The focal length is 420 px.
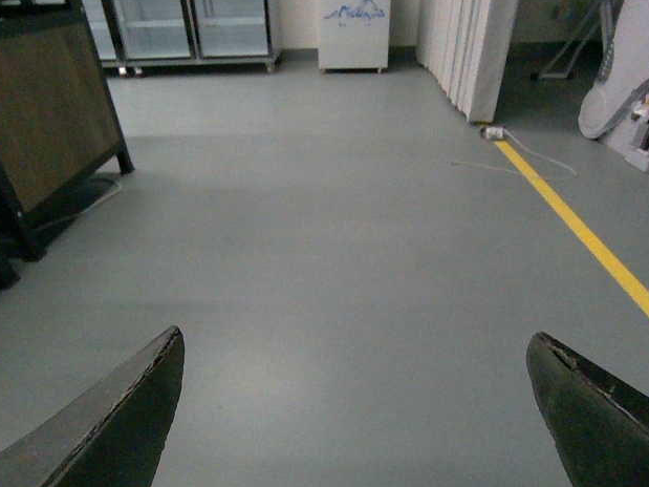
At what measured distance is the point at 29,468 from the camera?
58 mm

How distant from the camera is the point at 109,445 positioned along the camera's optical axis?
0.07 metres

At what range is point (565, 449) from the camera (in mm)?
85

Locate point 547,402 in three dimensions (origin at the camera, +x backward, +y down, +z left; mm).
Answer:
(-90, 35, -49)

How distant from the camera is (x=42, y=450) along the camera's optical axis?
61 mm

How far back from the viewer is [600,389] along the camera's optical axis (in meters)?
0.08

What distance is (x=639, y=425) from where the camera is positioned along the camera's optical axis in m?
0.07

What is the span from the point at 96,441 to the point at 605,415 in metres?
0.09

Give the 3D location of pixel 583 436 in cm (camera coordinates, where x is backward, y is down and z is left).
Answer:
(-8.0, 3.7, -5.0)

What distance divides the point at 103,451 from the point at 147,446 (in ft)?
0.05

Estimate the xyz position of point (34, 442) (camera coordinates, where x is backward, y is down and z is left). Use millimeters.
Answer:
(-63, 31, 45)

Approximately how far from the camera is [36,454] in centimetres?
6.1

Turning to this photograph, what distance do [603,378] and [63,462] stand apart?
9.4 centimetres

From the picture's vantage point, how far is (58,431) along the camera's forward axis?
6.5cm

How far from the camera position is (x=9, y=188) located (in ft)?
3.74
